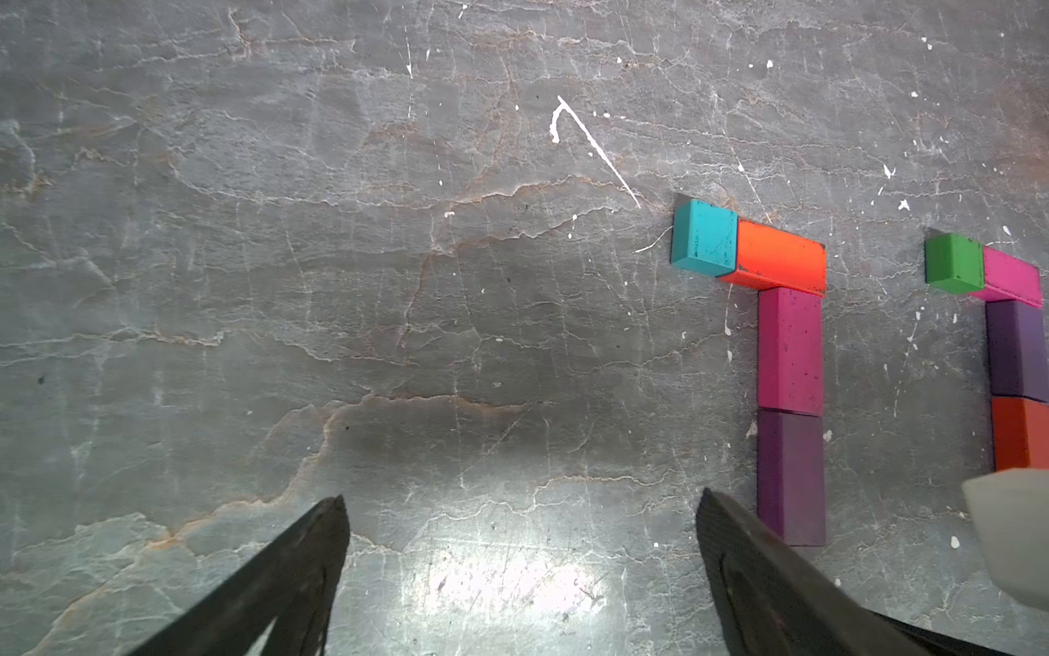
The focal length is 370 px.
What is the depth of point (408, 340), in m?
0.160
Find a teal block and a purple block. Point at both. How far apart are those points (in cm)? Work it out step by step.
Teal block: pixel (705, 238), depth ≈ 18.9 cm
Purple block: pixel (789, 472), depth ≈ 18.4 cm
Gap across the image ≈ 11.8 cm
Depth gap = 18.9 - 18.4 = 0.5 cm
Distance = sqrt(gap across the image^2 + depth gap^2) = sqrt(11.8^2 + 0.5^2) = 11.8 cm
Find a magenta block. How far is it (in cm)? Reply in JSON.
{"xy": [789, 349], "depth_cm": 19.3}
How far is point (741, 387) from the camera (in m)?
0.200
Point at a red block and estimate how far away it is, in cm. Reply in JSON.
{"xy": [781, 257], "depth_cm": 19.9}
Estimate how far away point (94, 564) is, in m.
0.124
